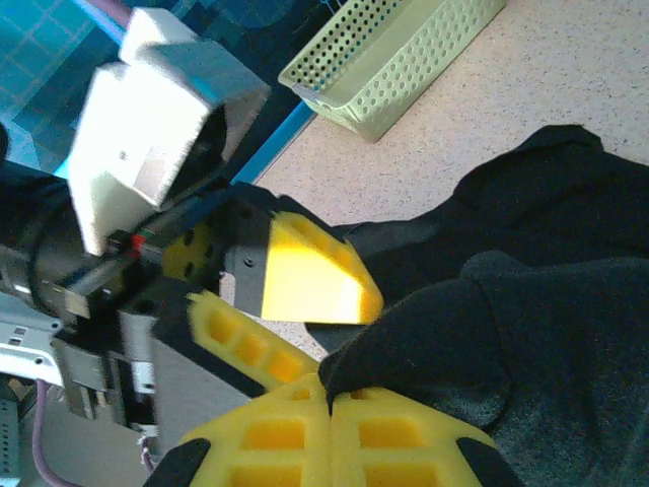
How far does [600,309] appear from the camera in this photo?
0.373 feet

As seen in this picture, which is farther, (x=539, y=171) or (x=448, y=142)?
(x=448, y=142)

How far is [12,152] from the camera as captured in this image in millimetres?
561

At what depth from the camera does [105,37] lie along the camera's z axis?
55.1 centimetres

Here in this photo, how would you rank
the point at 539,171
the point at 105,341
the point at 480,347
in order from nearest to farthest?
the point at 480,347, the point at 105,341, the point at 539,171

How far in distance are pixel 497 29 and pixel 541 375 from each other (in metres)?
0.565

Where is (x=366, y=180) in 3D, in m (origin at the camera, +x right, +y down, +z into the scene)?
(0.054, -0.089, 0.526)

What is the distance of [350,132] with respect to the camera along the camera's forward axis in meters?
0.596

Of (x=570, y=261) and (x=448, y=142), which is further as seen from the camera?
(x=448, y=142)

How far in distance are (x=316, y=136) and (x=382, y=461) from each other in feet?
2.027

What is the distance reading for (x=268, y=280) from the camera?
189mm

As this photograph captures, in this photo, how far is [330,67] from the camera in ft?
2.169

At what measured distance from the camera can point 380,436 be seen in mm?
72

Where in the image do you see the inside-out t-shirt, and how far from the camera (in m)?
[553, 304], 0.112 m

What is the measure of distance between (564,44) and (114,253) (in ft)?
1.738

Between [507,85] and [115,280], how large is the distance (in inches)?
19.35

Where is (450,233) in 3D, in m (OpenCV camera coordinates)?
(0.122, -0.013, 0.387)

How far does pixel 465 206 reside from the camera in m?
0.405
